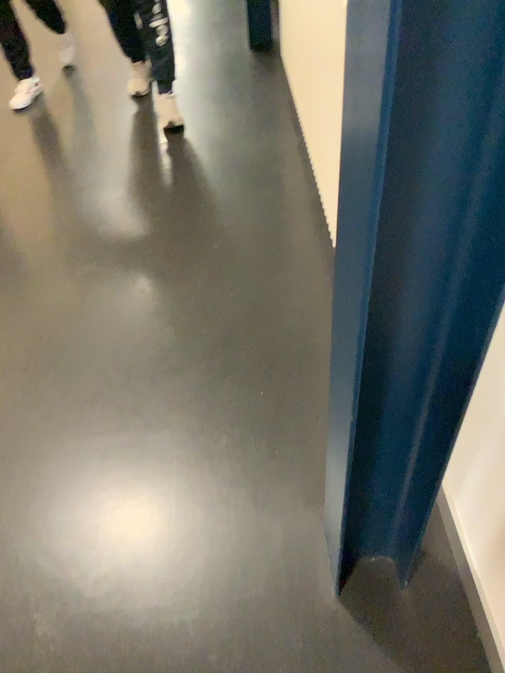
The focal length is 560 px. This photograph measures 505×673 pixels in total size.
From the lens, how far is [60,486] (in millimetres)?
1459

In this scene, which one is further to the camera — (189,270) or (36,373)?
(189,270)

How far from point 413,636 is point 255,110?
2551 millimetres

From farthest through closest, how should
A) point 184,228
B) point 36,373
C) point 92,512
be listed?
point 184,228 → point 36,373 → point 92,512

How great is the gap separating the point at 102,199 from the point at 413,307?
2012 millimetres

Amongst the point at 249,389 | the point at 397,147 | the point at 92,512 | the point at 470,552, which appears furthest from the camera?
the point at 249,389

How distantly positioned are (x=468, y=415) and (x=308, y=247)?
3.68 feet

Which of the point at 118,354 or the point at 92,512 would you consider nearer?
the point at 92,512

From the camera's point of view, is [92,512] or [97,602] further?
[92,512]

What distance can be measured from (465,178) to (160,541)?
111 centimetres

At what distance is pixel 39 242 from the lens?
2.26 m

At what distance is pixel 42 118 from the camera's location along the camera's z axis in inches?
122

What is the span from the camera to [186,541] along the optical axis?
4.36ft

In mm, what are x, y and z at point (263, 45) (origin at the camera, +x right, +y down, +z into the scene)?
(74, -1796, 3518)

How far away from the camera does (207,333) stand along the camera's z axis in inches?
71.1

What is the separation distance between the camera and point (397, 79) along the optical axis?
20.1 inches

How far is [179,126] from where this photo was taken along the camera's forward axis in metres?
2.86

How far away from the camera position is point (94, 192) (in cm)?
249

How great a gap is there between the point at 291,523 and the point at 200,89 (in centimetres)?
263

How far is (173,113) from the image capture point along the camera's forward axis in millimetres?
2912

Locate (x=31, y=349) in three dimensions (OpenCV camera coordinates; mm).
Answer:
(-717, 66, 1821)

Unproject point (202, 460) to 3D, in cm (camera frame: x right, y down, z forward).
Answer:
(-13, 35, 148)

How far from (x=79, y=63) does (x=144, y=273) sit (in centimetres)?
232
